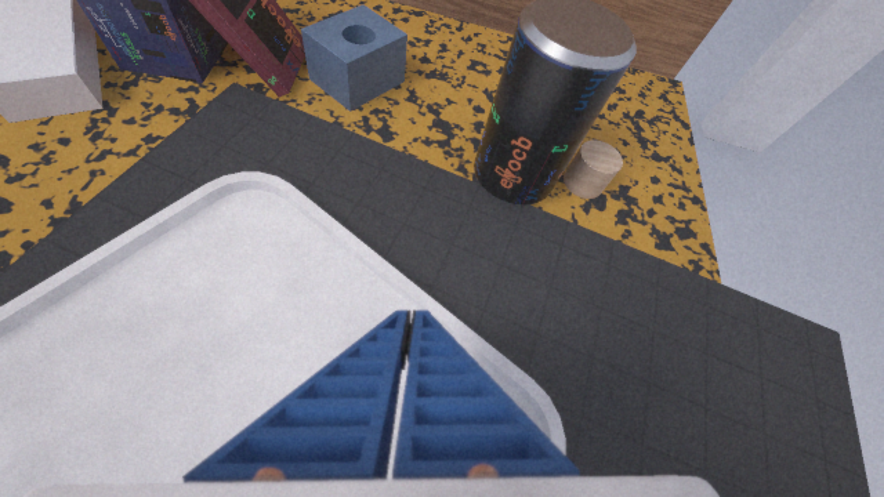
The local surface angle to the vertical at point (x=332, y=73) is 0 degrees.
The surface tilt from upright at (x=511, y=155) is 0 degrees.
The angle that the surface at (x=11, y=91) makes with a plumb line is 0 degrees.
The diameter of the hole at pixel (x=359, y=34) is 2.6 cm.
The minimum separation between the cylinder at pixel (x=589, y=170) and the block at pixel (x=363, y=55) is 16.8 cm.
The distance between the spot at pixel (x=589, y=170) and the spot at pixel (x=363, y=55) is 19.3 cm.
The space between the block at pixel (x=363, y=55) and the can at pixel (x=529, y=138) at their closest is 10.5 cm.
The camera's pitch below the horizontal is 58 degrees.
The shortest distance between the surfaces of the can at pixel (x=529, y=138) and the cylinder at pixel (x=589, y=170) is 1.2 cm.
